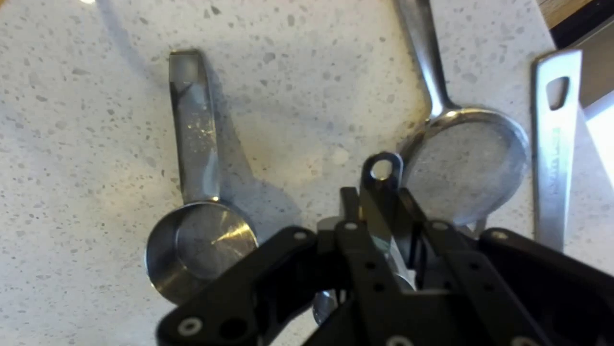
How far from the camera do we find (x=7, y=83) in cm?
16.4

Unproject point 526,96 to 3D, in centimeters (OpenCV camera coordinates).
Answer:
(11.0, -3.9, 17.8)

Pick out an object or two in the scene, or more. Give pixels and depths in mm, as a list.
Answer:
- spoon (557, 149): 191 mm
- tea strainer (465, 168): 189 mm
- metallic cup (382, 187): 173 mm

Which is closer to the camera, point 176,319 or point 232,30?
point 176,319

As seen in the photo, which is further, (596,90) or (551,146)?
(596,90)

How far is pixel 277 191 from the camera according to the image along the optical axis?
0.20 meters

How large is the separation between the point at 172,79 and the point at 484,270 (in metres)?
0.14

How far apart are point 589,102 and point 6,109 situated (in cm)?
135.1

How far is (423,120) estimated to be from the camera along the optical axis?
7.21 inches

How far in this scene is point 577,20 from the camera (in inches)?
44.07

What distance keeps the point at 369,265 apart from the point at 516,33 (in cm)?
13.7

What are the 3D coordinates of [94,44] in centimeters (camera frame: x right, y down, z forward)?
(-9.6, -5.8, 15.8)

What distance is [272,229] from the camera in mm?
213

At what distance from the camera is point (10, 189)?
19.1 centimetres

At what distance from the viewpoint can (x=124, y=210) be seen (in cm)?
20.1

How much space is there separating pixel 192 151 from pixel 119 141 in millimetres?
43

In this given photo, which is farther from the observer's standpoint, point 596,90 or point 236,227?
point 596,90

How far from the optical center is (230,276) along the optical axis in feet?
0.33
